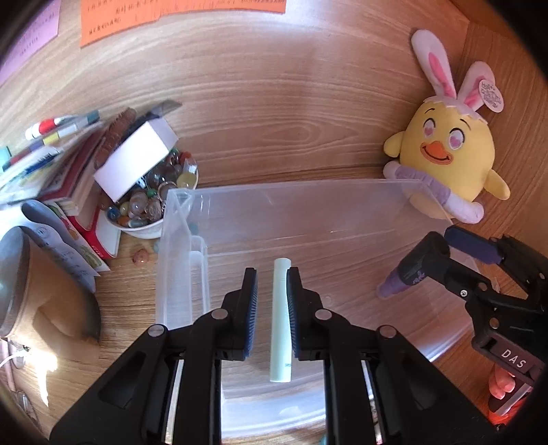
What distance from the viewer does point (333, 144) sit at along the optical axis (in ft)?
0.921

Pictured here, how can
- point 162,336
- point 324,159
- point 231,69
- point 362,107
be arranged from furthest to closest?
point 324,159 → point 362,107 → point 231,69 → point 162,336

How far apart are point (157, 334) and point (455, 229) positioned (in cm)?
20.9

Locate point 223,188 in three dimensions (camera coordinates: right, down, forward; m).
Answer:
(-0.038, -0.025, 0.155)

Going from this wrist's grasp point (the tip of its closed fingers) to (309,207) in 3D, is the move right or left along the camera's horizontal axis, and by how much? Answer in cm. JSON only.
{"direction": "right", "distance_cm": 3.2}

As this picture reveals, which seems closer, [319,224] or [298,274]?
[298,274]

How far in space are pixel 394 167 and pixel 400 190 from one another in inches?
3.02

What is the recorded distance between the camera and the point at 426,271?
0.392 ft

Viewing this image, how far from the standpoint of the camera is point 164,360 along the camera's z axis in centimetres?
5.4

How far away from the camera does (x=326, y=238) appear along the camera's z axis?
0.223 meters

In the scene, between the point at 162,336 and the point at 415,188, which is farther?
the point at 415,188

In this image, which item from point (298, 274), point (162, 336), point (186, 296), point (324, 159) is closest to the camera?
point (162, 336)

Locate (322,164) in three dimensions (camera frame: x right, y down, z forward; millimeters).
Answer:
(73, -86, 304)

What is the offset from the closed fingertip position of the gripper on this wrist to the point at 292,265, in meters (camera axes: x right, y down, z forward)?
(0.018, 0.007, 0.071)

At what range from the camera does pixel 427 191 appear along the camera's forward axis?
0.613 feet

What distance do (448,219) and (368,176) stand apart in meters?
0.173

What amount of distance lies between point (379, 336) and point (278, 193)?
0.423ft

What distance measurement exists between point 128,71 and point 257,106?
15.1 centimetres

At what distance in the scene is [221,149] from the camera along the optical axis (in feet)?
0.784

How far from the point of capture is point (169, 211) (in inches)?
5.26

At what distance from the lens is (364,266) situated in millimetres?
208

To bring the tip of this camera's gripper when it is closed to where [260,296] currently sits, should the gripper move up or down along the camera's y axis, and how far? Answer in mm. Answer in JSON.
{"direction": "down", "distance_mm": 33}

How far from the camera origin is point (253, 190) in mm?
160

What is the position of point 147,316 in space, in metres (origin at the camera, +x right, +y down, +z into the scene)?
(-0.117, 0.088, 0.155)

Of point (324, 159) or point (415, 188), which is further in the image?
point (324, 159)

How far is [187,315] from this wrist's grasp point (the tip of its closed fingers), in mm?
69

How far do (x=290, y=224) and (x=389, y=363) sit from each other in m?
0.162
